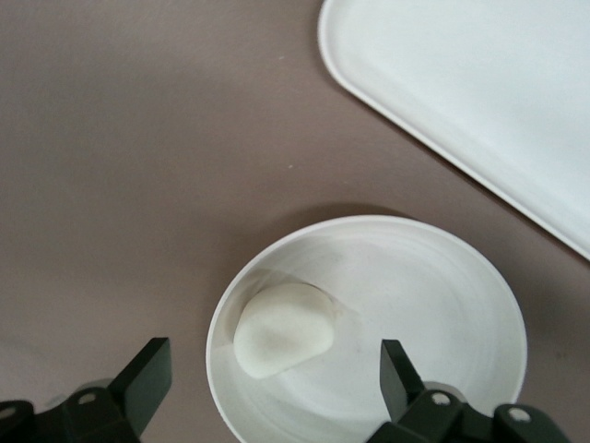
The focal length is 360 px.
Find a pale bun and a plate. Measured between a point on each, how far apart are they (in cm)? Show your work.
Pale bun: pixel (283, 328), depth ≈ 20.8 cm
Plate: pixel (442, 315), depth ≈ 23.1 cm
Difference in the image plane ≈ 10.3 cm
Depth difference = 23.1 - 20.8 = 2.3 cm
Straight-line distance = sqrt(difference in the image plane^2 + depth difference^2) = sqrt(10.3^2 + 2.3^2) = 10.6 cm
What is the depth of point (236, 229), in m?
0.227
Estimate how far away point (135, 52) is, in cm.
20.2
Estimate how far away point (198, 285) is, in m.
0.239
